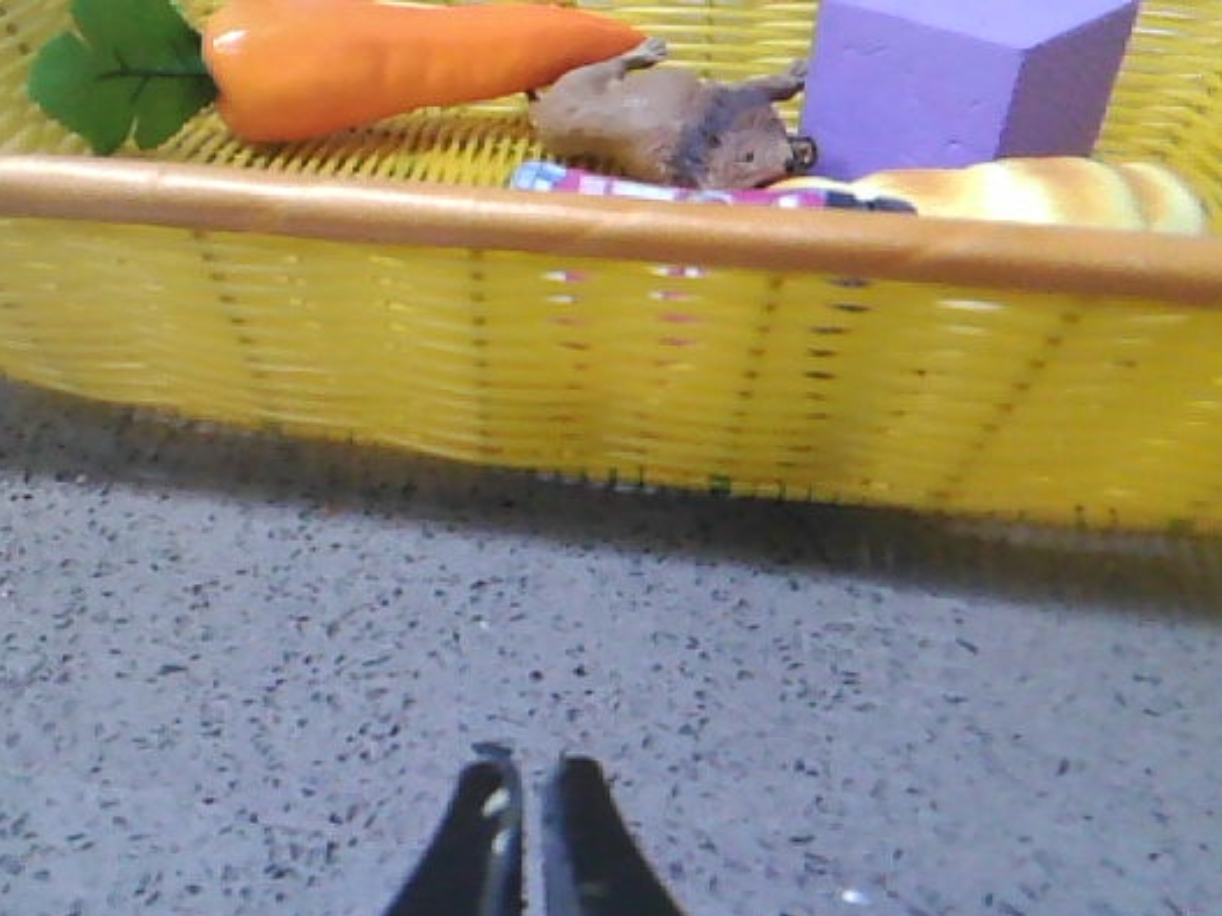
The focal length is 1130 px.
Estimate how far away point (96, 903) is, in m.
0.157
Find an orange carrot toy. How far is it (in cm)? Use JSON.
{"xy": [291, 68], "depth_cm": 33.8}
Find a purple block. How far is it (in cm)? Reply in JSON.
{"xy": [919, 82], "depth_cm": 30.6}
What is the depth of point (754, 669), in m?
0.197
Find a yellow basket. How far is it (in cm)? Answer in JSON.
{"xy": [358, 288], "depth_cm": 18.1}
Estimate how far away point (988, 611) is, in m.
0.212
